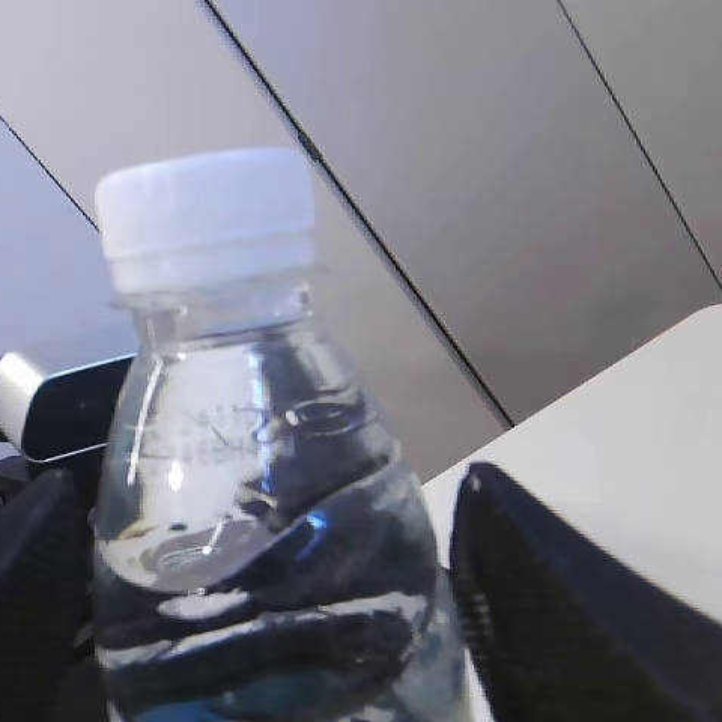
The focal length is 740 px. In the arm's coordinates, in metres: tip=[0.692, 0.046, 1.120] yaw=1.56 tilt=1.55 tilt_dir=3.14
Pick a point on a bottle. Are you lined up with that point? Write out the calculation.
Bottle: pixel (238, 453)
Going straight down, the gripper lands at: (262, 487)
Gap right in the image ≈ 0.007 m (measured parallel to the ground, though from here the point appears left of the landing spot)
Gap up in the image ≈ -0.016 m (measured parallel to the ground, though from here the point appears above the landing spot)
Image right, in the arm's axes = (cos(yaw), sin(yaw)) = (cos(1.56), sin(1.56)) = (0.011, 1.000)
Image up, in the arm's axes = (-sin(yaw), cos(yaw)) = (-1.000, 0.011)
Move = gap right × image right + gap up × image up = 0.007 × (0.011, 1.000) + (-0.016) × (-1.000, 0.011) = (0.016, 0.007) m
New position = tip + move = (0.692, 0.046) + (0.016, 0.007) = (0.708, 0.053) m
Distance to move = √(0.016² + 0.007²) = 0.017 m
Lined up (within 0.02 m)? 0.017 < 0.02, so yes
